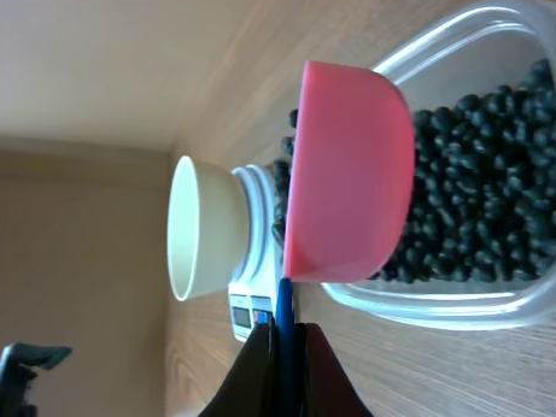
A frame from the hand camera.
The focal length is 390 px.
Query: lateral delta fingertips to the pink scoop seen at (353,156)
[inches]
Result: From here, 0.7 in right.
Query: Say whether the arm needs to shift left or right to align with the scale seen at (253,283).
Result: It's left for the scale seen at (253,283).
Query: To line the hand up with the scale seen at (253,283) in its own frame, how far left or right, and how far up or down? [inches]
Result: It's 1.7 in left and 8.3 in down in the gripper's frame.
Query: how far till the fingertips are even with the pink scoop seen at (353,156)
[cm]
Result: About 2.9 cm, forward only.
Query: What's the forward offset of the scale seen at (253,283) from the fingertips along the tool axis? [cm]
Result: I'd say 30.5 cm.
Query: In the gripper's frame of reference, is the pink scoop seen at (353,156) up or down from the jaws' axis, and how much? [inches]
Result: Move the gripper 1.5 in up.
